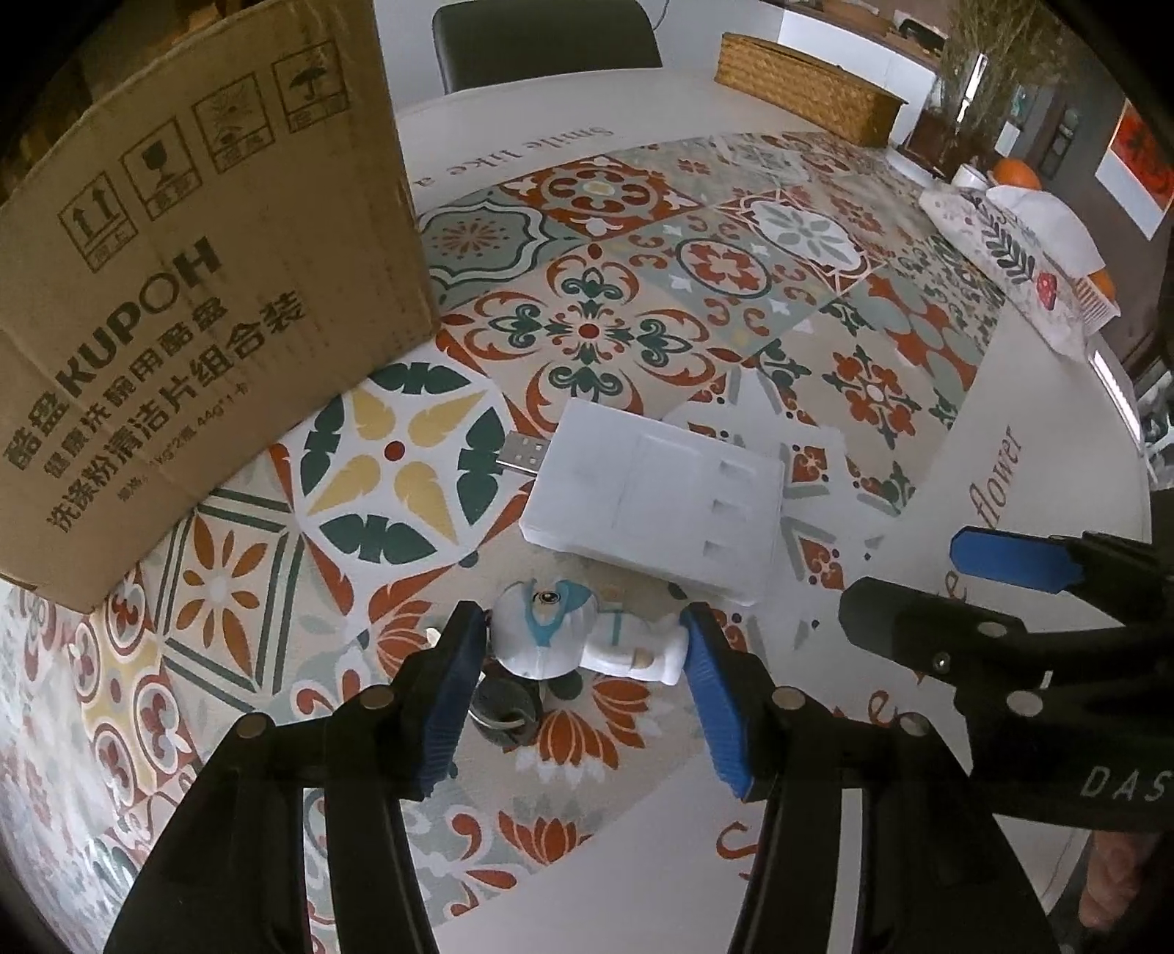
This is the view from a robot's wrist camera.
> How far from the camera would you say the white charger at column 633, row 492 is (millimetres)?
Around 128 mm.
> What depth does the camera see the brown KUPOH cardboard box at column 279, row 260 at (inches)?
About 3.8 in.
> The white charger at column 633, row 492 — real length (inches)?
It's 3.7 in long.
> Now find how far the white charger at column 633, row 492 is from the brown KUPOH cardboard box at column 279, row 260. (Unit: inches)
roughly 5.1 in
